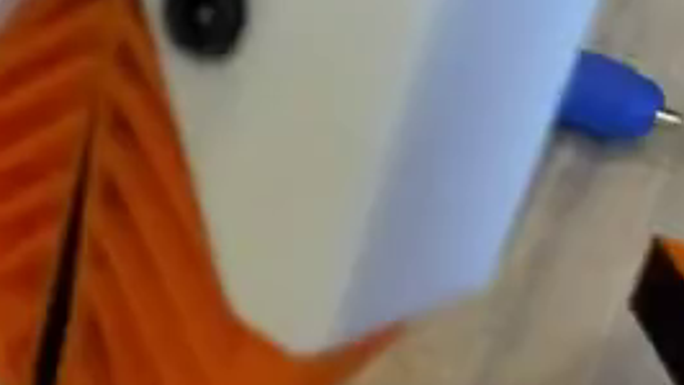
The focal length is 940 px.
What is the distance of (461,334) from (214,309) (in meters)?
0.319

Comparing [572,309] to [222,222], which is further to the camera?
[572,309]

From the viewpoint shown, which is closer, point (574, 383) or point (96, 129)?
point (96, 129)

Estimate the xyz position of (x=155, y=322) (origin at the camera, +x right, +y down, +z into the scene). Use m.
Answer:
(-0.026, 0.018, 0.127)

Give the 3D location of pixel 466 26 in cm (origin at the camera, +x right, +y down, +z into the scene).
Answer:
(1.2, -1.6, 9.3)

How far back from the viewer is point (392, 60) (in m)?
0.091

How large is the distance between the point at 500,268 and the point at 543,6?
0.377m

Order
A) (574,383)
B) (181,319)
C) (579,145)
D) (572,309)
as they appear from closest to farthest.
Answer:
(181,319), (574,383), (572,309), (579,145)

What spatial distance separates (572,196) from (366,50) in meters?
0.454

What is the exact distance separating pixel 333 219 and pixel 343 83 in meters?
0.014

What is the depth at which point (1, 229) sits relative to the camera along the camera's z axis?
0.500 feet

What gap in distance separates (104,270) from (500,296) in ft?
1.115

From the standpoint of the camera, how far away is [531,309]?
446mm

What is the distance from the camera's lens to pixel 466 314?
17.27 inches

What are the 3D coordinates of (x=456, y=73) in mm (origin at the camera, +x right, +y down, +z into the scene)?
(11, -12, 96)

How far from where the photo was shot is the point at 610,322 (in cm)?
44.6

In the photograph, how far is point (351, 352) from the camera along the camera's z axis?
119mm

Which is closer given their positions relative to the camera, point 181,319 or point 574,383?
point 181,319

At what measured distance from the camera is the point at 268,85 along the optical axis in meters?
0.100

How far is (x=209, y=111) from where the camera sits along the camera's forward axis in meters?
0.105

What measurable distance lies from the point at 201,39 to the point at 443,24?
29 millimetres

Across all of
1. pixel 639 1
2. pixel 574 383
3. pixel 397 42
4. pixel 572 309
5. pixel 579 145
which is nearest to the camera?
pixel 397 42

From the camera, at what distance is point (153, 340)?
0.127 m
